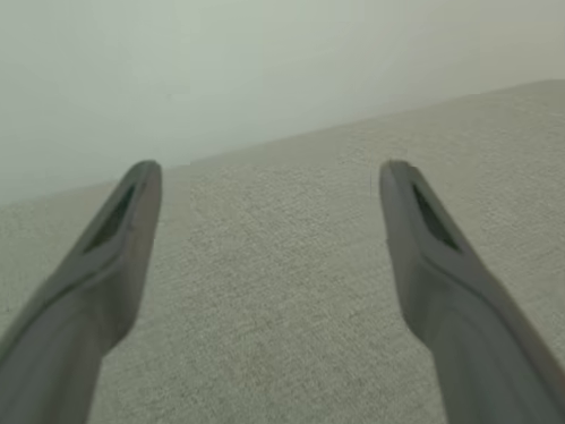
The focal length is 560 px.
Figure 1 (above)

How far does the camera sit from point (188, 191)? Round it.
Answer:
Approx. 33 centimetres.
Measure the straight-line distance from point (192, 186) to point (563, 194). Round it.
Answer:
Approx. 23 centimetres.
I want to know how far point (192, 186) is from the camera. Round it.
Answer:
Approx. 33 centimetres.
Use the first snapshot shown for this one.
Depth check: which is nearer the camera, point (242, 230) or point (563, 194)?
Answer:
Point (242, 230).
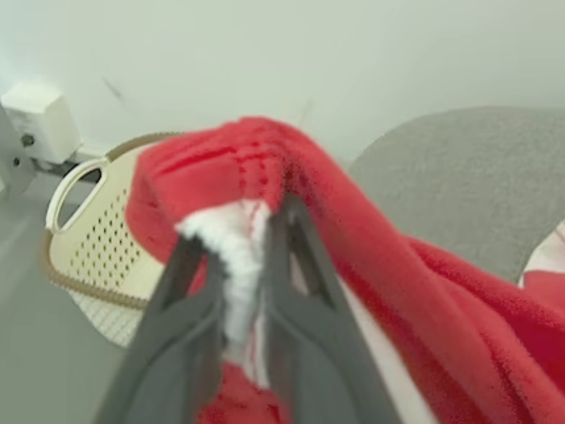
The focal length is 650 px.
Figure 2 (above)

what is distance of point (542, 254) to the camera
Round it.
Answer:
Approx. 24 centimetres.
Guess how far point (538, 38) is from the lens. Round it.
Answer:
Approx. 46 centimetres.
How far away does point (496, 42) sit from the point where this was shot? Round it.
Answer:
Approx. 47 centimetres.
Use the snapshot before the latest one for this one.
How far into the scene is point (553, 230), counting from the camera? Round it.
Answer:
Approx. 31 centimetres.
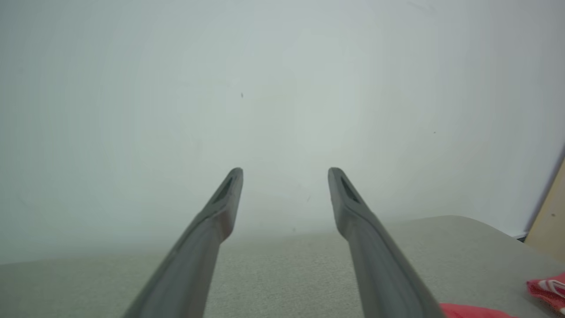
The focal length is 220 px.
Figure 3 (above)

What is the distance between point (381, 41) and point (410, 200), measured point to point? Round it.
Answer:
Approx. 46 centimetres.
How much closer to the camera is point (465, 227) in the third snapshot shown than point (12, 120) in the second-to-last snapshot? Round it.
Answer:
23 centimetres.
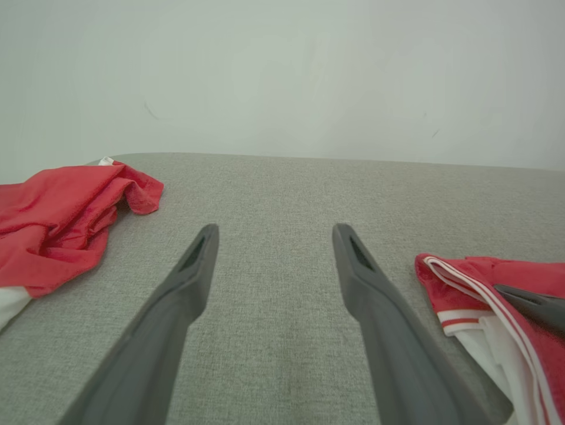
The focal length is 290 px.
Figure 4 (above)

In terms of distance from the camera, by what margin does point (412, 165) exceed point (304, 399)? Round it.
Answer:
Approx. 24 centimetres.
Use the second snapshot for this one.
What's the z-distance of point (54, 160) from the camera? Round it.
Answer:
Approx. 77 centimetres.
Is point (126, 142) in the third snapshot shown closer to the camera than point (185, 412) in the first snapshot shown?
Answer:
No.
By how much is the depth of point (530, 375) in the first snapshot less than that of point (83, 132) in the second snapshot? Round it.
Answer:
69 centimetres.
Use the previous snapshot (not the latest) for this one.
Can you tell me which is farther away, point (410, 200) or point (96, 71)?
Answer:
Point (410, 200).
